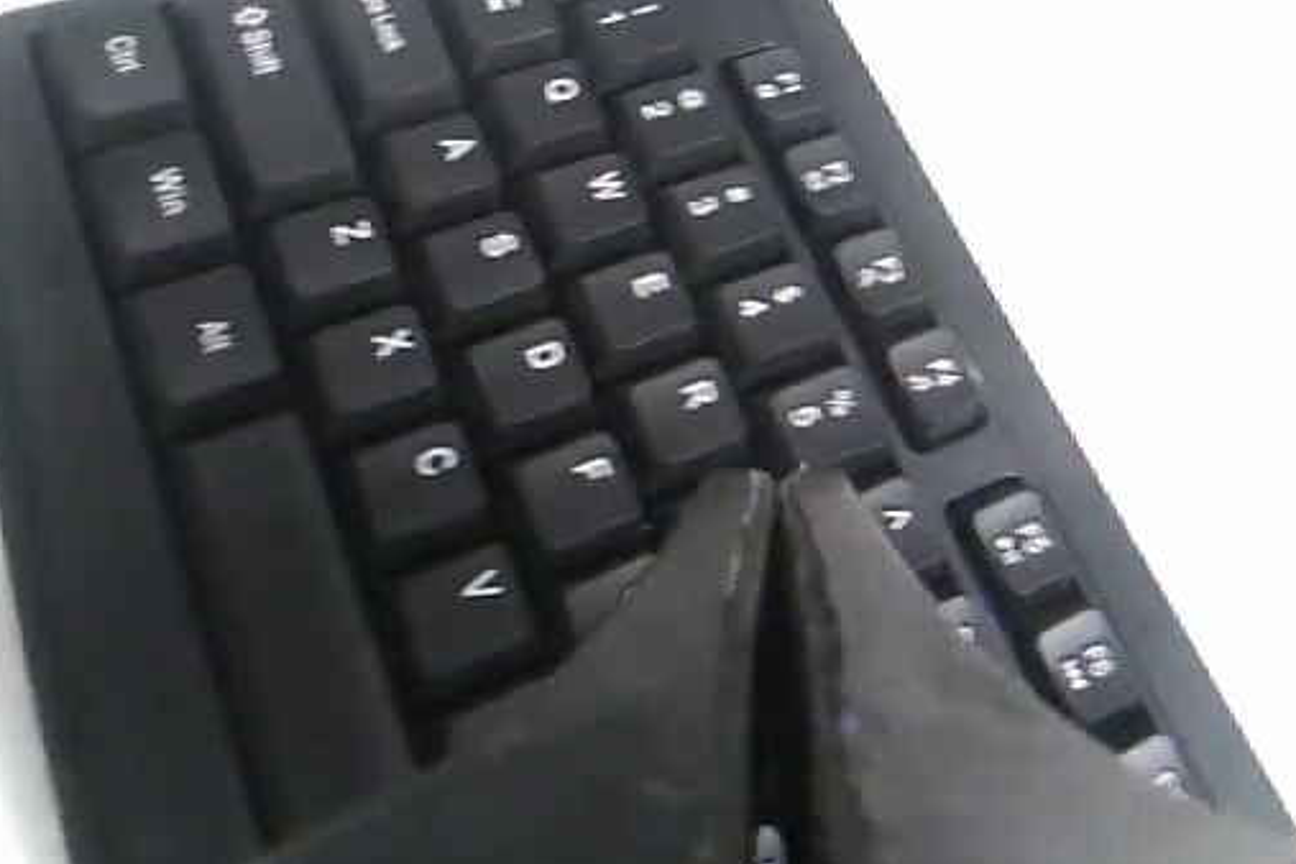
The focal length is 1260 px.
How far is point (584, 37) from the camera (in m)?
0.210
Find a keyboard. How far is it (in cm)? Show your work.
Location: (392, 259)
Endpoints: (3, 536), (1015, 342)
Span in pixels = sqrt((1015 - 3)^2 + (536 - 342)^2) = 1030 px
Real span ≈ 14.7 cm
Distance = focal length * real span / span in pixels = 1260 * 14.7 / 1030 = 18.0 cm
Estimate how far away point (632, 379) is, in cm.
18.8
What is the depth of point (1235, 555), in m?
0.223
